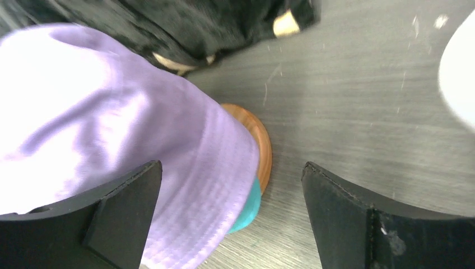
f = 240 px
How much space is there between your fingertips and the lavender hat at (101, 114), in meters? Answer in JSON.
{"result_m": 0.078}

